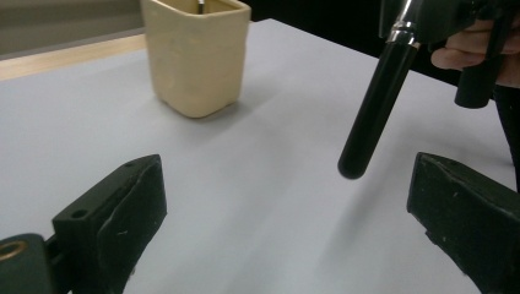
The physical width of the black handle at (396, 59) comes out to 1.5 cm.
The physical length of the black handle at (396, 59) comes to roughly 7.4 cm.
